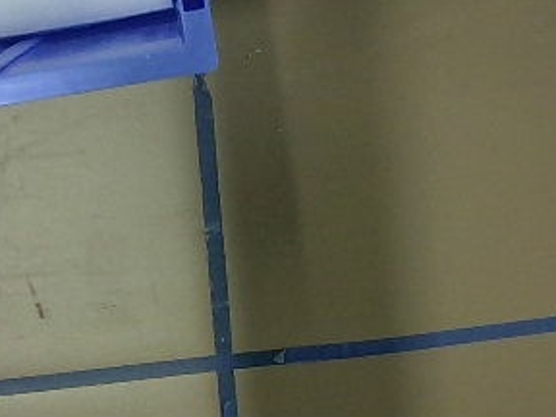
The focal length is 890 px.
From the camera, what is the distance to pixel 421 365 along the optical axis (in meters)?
0.548

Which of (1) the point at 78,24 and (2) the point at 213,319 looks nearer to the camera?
(1) the point at 78,24

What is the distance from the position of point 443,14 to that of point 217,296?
0.673 feet

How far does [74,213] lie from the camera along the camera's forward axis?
50.1cm

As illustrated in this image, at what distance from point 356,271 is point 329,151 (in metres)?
0.074

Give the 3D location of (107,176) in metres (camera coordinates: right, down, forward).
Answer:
(-0.095, -0.018, 0.497)

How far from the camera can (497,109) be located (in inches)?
19.97

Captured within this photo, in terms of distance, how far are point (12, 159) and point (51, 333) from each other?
105 mm

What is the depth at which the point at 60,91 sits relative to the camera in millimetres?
337

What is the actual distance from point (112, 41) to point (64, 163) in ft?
0.382

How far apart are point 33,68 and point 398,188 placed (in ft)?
0.781

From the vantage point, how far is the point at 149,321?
524 mm

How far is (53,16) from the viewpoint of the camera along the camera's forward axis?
434 mm

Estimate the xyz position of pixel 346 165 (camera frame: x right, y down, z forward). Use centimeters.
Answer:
(3.9, -2.5, 50.8)

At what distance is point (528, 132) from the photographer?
513mm

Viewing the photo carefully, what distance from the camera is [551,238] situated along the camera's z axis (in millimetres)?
533

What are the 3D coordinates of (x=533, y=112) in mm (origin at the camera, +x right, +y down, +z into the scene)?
(146, -55, 510)

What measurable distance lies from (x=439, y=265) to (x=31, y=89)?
0.927 ft

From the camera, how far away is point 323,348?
539mm

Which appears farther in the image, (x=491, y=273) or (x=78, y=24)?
(x=491, y=273)
